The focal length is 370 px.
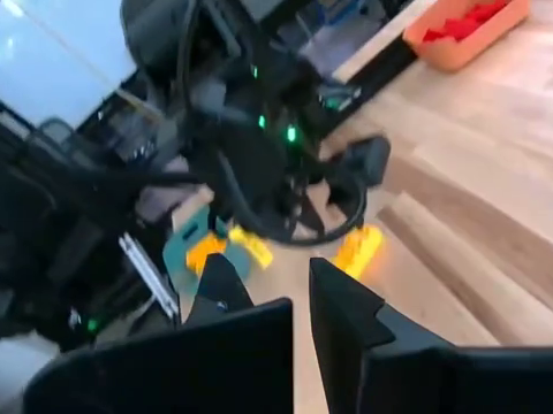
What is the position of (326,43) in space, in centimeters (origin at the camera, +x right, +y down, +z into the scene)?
(43.7, -143.2, 326.4)

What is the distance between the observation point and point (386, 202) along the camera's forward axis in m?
0.45

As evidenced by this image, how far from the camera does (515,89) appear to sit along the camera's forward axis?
43.6cm

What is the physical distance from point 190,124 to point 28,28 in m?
3.17

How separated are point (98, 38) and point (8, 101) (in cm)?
83.4

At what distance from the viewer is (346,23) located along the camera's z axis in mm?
3255

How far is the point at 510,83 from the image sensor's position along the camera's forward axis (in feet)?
1.46

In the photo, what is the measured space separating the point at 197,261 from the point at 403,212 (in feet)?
0.97

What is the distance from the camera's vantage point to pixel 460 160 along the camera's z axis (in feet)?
1.38

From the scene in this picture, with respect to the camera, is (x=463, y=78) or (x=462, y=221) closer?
(x=462, y=221)

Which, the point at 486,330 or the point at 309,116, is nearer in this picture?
the point at 486,330

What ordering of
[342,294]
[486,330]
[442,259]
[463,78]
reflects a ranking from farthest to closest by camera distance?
[463,78]
[442,259]
[486,330]
[342,294]

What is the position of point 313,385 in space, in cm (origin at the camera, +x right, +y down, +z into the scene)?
(3.6, 17.1, 35.7)

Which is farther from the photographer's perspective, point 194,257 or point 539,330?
point 194,257

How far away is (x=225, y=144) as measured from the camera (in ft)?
0.80

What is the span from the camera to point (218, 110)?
23.3cm

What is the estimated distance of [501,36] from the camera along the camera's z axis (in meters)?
0.51

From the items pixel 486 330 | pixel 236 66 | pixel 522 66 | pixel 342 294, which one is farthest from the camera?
pixel 522 66

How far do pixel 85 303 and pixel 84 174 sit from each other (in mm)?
300

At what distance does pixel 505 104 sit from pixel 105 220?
1.907 feet

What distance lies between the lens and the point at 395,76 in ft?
2.03

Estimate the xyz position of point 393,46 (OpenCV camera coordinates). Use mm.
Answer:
(206, -283, 657)

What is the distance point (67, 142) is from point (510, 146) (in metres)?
2.65
